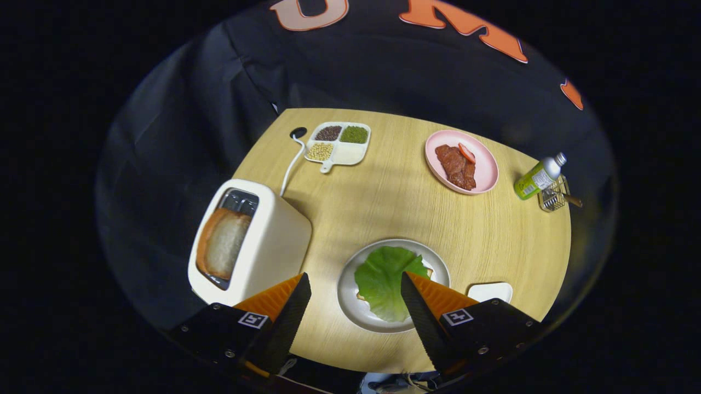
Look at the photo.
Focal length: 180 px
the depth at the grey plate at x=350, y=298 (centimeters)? The z-distance from the camera to the grey plate at x=350, y=298 is 28.0cm.
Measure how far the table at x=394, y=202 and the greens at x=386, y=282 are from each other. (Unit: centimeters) The estimated distance from the greens at x=386, y=282 to the table at x=394, y=202 is 18.0cm.
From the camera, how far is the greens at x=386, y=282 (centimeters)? From where the picture was taken, the greens at x=386, y=282 is about 27.0cm away.
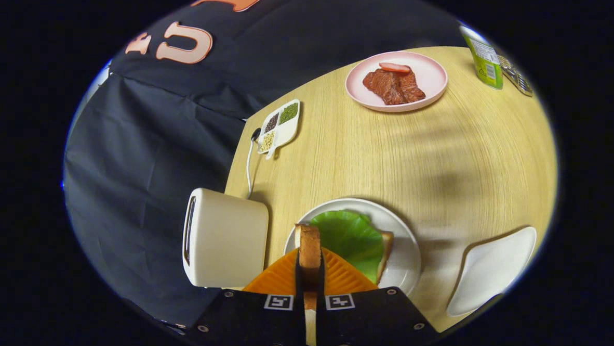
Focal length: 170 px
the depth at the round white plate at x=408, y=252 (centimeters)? The z-distance from the camera to the round white plate at x=408, y=252 is 14.4cm.
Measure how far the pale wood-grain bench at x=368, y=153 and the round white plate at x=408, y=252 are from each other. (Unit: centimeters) The estimated distance from the round white plate at x=408, y=252 to the pale wood-grain bench at x=368, y=153 is 17.2cm.
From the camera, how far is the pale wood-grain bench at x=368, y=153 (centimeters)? From where the picture was taken, the pale wood-grain bench at x=368, y=153 is about 25.0cm away.
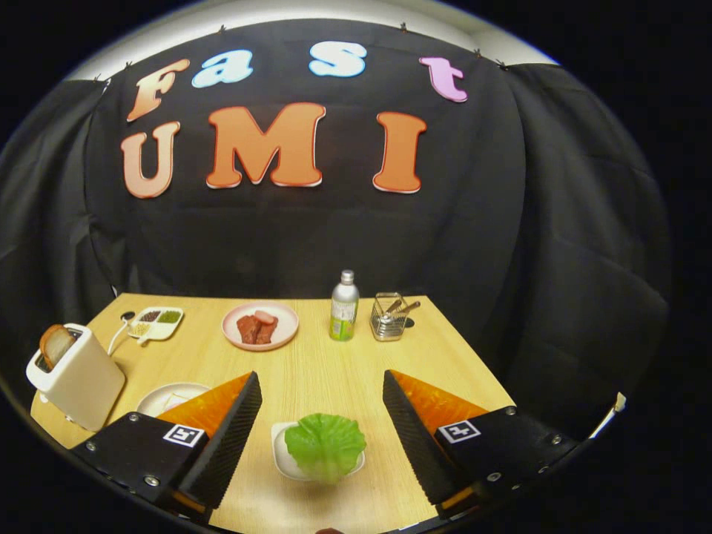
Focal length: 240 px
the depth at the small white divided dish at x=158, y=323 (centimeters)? The z-distance from the camera to the small white divided dish at x=158, y=323 is 48.6cm.
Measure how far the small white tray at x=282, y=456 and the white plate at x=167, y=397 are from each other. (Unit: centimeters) The estimated distance from the white plate at x=167, y=397 to the small white tray at x=282, y=456 is 24.8cm.
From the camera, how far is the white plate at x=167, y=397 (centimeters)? From where the picture was taken, the white plate at x=167, y=397 is about 28.1cm away.
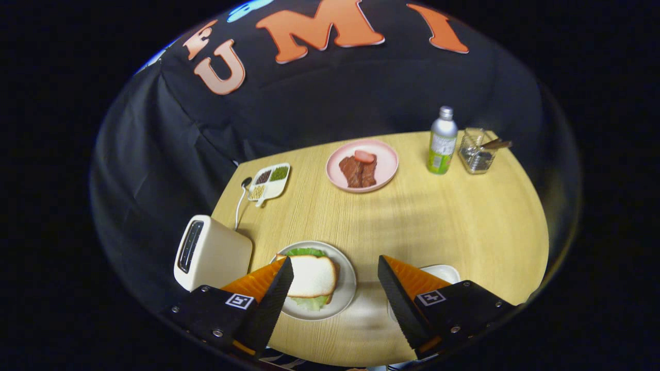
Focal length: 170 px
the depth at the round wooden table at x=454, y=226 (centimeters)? The z-distance from the camera to the round wooden table at x=454, y=226 is 28.3cm.
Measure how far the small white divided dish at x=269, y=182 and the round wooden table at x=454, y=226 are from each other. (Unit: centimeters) The estimated distance from the round wooden table at x=454, y=226 to the small white divided dish at x=269, y=182 is 54.9cm.
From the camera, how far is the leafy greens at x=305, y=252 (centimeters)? From where the picture was taken, the leafy greens at x=305, y=252 is about 33.0cm away.
